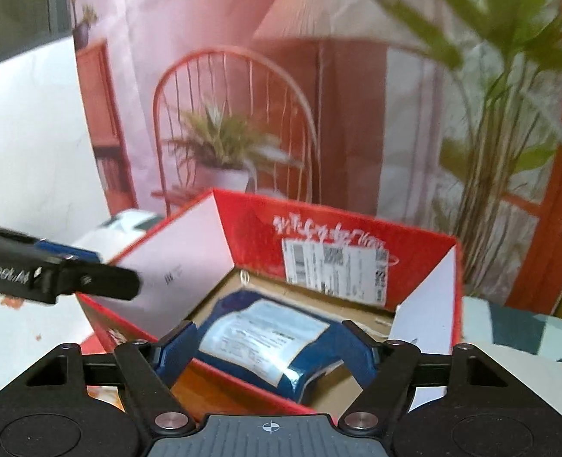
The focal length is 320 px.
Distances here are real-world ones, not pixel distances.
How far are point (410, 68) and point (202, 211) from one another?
369mm

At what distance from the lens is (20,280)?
146 millimetres

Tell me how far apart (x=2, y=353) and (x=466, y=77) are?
2.595 ft

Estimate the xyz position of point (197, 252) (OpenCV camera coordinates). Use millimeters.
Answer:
(-106, 31, 404)

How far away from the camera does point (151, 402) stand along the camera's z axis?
5.8 centimetres

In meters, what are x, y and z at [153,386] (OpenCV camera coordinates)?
(-0.030, 0.036, 0.064)

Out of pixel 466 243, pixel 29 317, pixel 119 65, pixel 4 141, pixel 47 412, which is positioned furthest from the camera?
pixel 4 141

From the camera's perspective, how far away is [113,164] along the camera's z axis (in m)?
0.86

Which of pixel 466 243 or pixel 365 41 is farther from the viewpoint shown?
pixel 466 243

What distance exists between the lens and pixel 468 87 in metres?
0.39

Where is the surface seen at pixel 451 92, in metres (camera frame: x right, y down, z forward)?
(0.255, -0.206, 0.403)

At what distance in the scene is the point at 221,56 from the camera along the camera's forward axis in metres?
0.55

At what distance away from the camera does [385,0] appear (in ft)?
1.23

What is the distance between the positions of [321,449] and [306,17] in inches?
21.80

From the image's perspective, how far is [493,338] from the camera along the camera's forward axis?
1.117 ft

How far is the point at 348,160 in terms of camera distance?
542mm

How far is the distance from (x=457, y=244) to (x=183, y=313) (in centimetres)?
33.0

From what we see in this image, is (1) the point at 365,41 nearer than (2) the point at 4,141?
Yes

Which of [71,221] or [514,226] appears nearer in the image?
[514,226]

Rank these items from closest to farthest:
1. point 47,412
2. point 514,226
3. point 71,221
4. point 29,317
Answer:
point 47,412 → point 29,317 → point 514,226 → point 71,221

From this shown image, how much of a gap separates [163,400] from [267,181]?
59.8cm

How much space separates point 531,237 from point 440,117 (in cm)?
25.1

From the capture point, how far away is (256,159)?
63.0cm
